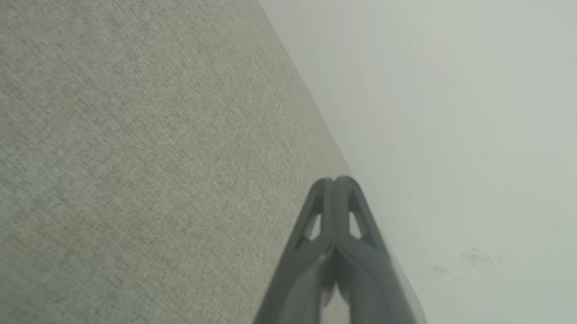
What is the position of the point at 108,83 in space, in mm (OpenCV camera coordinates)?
(-85, -38, 196)

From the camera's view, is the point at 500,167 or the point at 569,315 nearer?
the point at 500,167

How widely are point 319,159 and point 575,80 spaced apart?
1.605ft

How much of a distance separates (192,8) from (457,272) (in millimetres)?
865

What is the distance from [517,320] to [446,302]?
0.692 ft

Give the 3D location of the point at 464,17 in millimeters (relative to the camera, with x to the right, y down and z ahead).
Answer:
(269, -225, 543)

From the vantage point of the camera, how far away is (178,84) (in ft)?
0.77

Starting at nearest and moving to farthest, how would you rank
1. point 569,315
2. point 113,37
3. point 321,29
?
1. point 113,37
2. point 321,29
3. point 569,315

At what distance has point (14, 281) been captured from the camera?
0.477ft

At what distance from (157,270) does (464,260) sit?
83.4cm

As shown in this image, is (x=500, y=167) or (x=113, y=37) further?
(x=500, y=167)

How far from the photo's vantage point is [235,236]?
0.799ft

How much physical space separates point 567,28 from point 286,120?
0.49m

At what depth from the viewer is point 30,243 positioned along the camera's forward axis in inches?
6.01

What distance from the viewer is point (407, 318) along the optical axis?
0.205 feet

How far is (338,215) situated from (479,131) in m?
0.65

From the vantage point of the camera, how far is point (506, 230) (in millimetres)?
769

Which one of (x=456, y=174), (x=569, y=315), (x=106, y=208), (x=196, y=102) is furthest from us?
(x=569, y=315)

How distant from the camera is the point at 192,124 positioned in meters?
0.24

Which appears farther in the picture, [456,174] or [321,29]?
[456,174]

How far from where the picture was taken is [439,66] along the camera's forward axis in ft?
1.96

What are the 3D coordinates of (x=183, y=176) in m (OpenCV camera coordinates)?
(-0.057, 0.008, 0.221)

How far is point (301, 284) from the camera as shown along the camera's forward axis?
0.239ft
